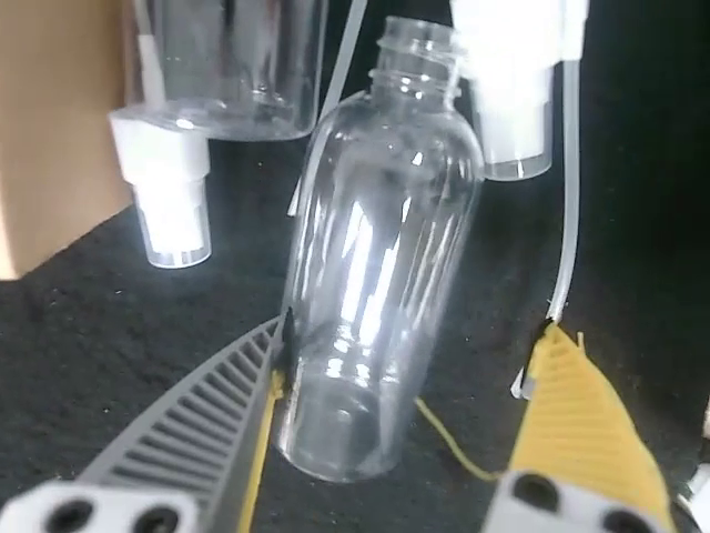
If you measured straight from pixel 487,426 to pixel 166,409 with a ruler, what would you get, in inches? 4.6in
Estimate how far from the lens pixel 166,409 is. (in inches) 3.7in
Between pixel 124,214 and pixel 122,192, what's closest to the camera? Pixel 122,192
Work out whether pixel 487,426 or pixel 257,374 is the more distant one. Pixel 487,426
